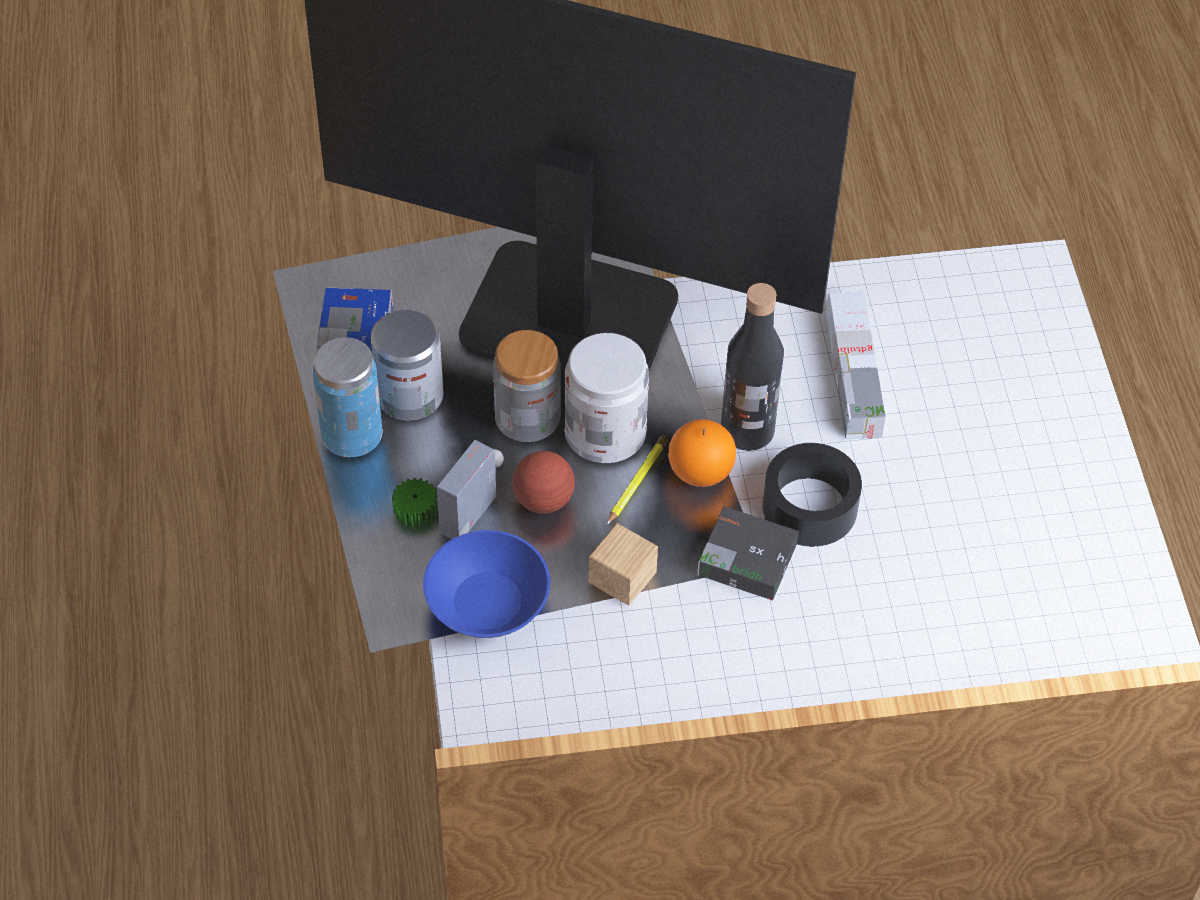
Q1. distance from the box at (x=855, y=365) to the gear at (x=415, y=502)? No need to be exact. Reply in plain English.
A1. Somewhere around 51 cm.

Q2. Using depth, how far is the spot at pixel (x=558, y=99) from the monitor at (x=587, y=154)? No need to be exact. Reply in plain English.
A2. About 8 cm apart.

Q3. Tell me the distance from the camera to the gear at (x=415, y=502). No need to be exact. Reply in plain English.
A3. The gear at (x=415, y=502) sits about 261 cm away.

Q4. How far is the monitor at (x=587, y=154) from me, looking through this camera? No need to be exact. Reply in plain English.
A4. About 256 cm from the camera.

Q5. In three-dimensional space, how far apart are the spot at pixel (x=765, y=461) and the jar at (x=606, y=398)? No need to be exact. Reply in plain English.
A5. Straight line: 21 cm.

